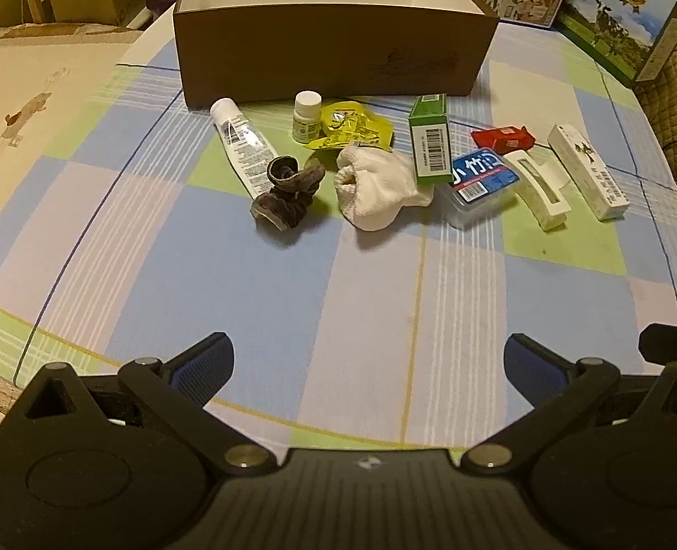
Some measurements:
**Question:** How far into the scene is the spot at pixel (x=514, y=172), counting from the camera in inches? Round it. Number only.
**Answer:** 14

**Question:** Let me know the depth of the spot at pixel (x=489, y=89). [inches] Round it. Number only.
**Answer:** 19

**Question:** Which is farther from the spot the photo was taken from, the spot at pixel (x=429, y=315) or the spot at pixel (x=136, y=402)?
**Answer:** spot at pixel (x=429, y=315)

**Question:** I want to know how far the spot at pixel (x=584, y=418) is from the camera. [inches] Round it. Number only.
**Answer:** 3

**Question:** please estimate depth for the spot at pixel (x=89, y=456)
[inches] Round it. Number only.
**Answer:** 2

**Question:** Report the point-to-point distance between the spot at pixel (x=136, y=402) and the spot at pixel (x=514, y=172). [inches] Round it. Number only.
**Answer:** 15

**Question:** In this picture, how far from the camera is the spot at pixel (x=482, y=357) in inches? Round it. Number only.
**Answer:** 12

